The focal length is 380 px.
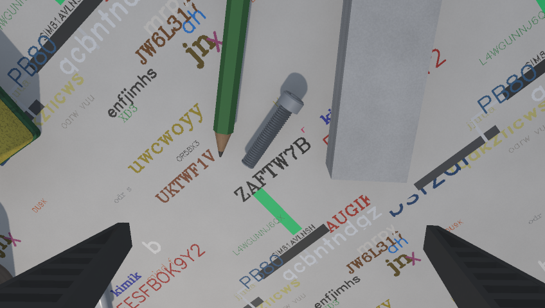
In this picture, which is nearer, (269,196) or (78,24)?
(78,24)

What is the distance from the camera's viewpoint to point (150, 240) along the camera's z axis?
0.229 m

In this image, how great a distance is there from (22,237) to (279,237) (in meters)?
0.153

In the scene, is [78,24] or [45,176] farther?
[45,176]

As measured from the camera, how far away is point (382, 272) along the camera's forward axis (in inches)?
9.33

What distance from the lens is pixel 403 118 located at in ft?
0.590

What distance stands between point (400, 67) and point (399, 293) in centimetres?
14.8

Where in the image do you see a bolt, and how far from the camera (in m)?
[272, 128], 0.194 m

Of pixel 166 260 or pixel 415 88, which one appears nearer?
pixel 415 88

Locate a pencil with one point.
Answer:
(230,70)

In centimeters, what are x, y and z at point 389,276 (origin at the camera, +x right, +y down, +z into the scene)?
(7.3, 7.7, 23.8)

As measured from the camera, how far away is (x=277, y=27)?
0.186m

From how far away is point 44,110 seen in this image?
200 mm

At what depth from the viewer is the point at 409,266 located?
0.773 ft

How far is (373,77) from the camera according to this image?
173 mm

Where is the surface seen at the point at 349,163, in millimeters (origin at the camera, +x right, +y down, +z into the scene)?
(38, 5, 188)

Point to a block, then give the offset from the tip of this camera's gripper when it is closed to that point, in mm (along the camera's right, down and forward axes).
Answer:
(379, 87), offset (48, -57, 52)

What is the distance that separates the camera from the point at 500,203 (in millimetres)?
220

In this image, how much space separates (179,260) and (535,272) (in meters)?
0.221

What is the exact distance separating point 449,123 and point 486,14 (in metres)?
0.055
